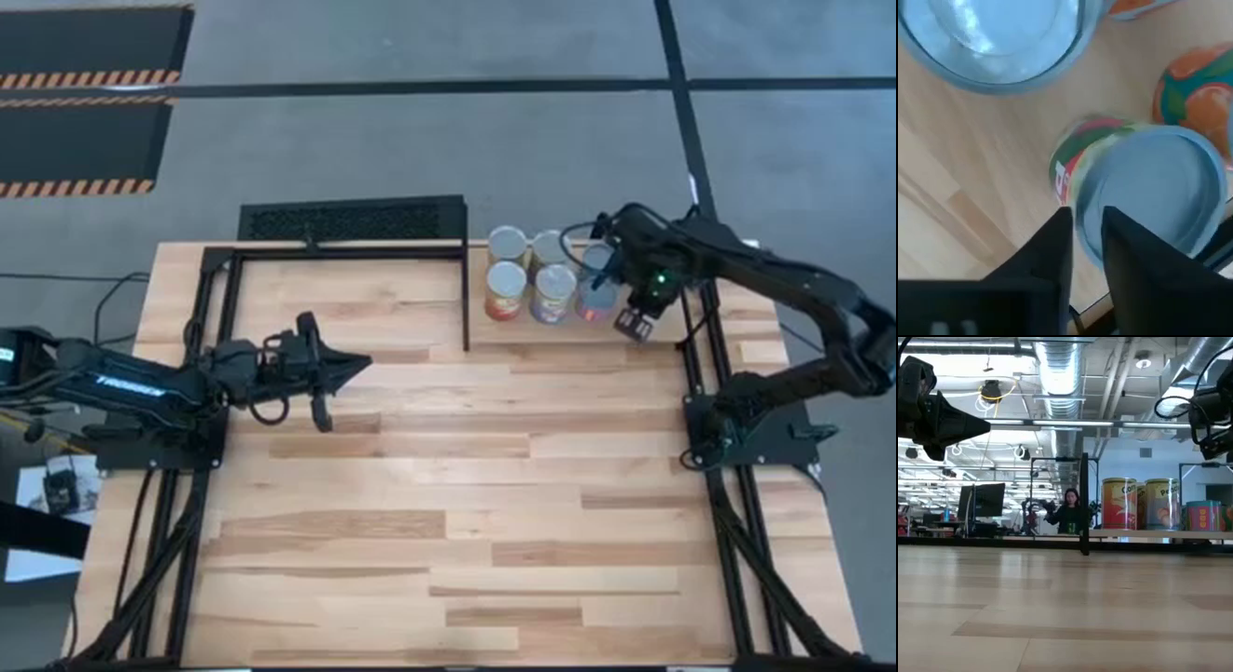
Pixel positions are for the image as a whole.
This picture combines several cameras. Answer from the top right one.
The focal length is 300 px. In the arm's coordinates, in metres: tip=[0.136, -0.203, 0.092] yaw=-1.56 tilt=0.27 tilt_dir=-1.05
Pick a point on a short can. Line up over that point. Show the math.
Short can: at (1156, 186)
Spot straight below the gripper: (1083, 216)
Offset right in the picture ≈ 0.036 m
Offset up in the picture ≈ 0.007 m
Picture right, in the arm's axes = (cos(yaw), sin(yaw)) = (cos(-1.56), sin(-1.56)) = (0.011, -1.000)
Picture up, in the arm's axes = (-sin(yaw), cos(yaw)) = (1.000, 0.011)
Move = offset right × picture right + offset up × picture up = 0.036 × (0.011, -1.000) + 0.007 × (1.000, 0.011) = (0.007, -0.036) m
Goal = tip + move = (0.136, -0.203) + (0.007, -0.036) = (0.143, -0.239) m
Length of the move = √(0.007² + (-0.036)²) = 0.037 m
Lined up to begin with (within 0.02 m)? 0.037 ≥ 0.02, so no
